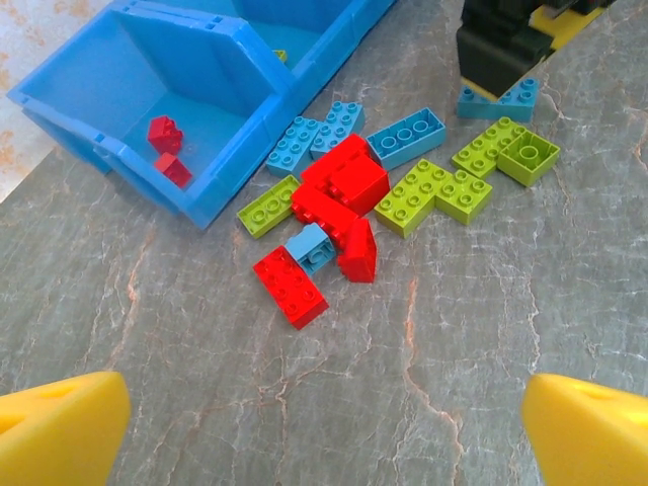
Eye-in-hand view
<question>If you crop this photo a little at a time from the bottom edge, which of the light blue brick at (401, 142) or the small red lego at (296, 294) gets cut off first?</question>
<answer>the small red lego</answer>
<question>Reading this photo left to right like a line of text, which comes first, the light blue brick at (401, 142) or the small red lego at (296, 294)?</question>
<answer>the small red lego</answer>
<question>Could a small rightward step, from the camera's view, help line the gripper up with the light blue brick at (401, 142)?</question>
<answer>yes</answer>
